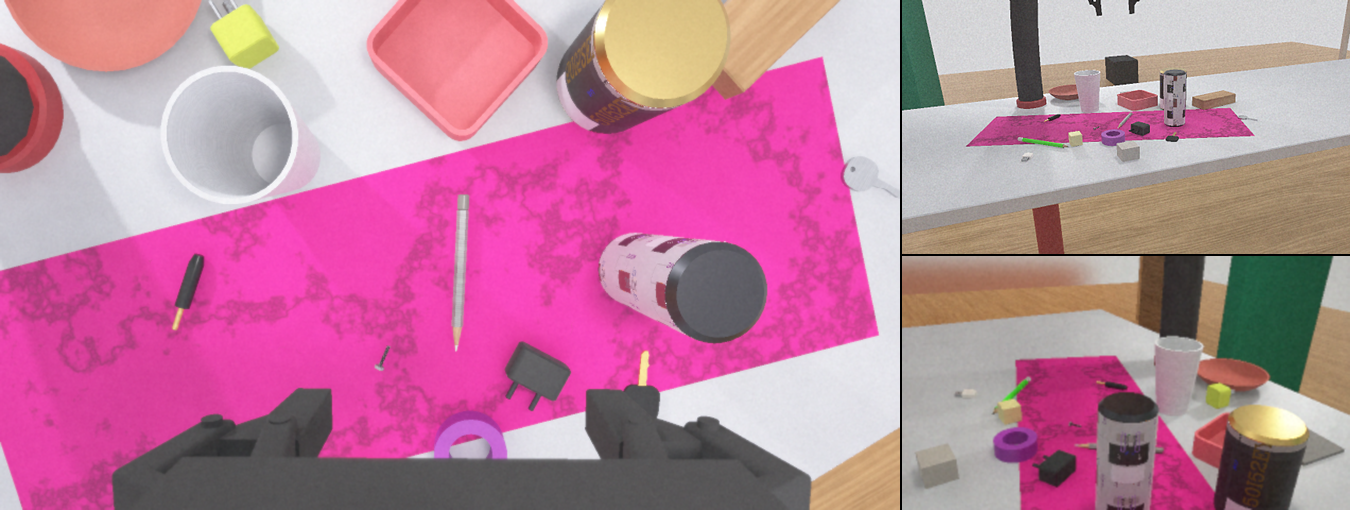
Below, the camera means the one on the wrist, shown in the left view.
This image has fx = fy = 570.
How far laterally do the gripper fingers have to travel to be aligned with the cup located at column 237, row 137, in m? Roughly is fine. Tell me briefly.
Close to 0.15 meters left.
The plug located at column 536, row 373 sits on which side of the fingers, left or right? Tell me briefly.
Right, that's it.
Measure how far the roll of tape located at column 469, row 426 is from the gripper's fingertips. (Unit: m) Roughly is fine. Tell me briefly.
Distance is 0.27 meters.
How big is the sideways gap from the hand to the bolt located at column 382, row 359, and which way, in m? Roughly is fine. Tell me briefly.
Looks like 0.06 meters left.
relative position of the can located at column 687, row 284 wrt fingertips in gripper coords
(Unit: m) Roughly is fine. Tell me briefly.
Move 0.12 meters right, 0.01 meters up and 0.14 meters forward.
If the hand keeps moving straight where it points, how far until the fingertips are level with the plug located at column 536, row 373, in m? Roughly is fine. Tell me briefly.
I'd say 0.24 meters.
